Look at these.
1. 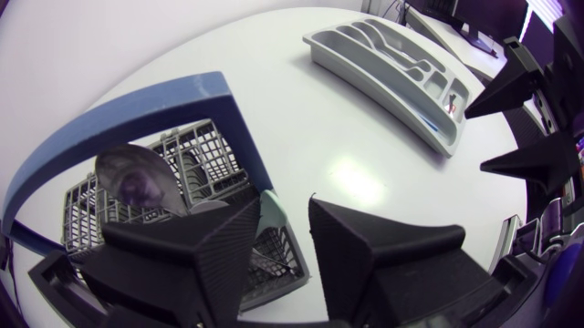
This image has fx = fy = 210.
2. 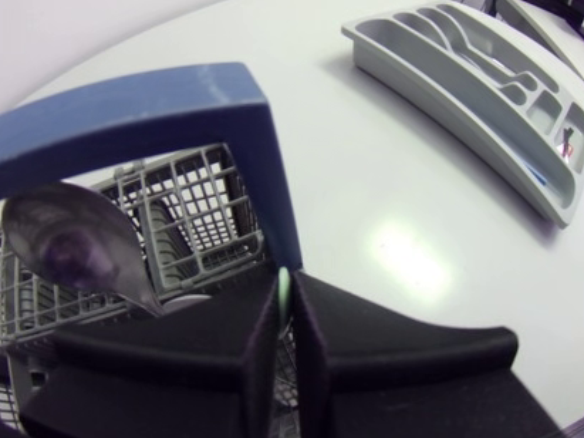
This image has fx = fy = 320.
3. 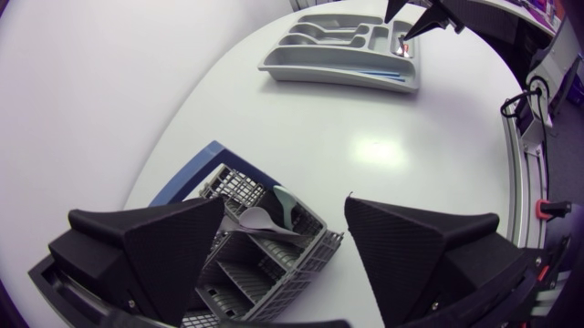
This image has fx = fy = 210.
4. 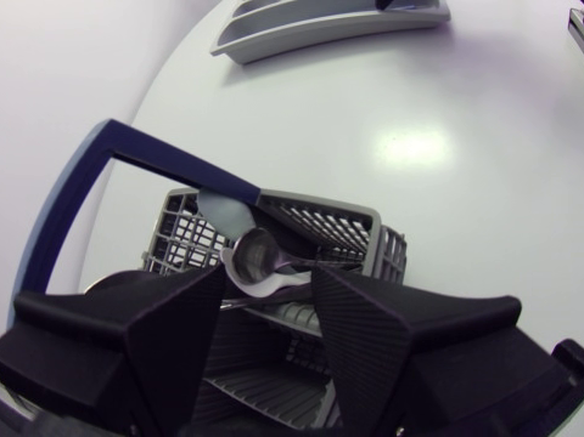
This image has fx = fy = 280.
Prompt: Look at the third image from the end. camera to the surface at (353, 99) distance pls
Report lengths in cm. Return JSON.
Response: {"value_cm": 36.5}

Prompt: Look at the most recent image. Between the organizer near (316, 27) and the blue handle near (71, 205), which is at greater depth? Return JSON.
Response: {"value": "organizer"}

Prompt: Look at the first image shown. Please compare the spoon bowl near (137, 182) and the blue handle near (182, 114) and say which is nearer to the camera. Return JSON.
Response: {"value": "blue handle"}

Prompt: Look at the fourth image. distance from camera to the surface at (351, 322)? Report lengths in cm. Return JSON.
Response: {"value_cm": 7.1}

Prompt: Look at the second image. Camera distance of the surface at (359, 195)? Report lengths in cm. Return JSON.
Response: {"value_cm": 29.4}

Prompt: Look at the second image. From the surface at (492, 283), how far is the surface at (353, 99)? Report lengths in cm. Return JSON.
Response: {"value_cm": 25.9}

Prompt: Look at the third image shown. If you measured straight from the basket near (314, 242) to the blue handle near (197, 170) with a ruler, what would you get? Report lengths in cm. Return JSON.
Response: {"value_cm": 11.6}

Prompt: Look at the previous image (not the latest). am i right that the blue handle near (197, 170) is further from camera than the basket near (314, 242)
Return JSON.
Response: {"value": false}

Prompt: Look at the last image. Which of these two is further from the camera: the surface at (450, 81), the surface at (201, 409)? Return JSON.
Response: {"value": "surface at (450, 81)"}

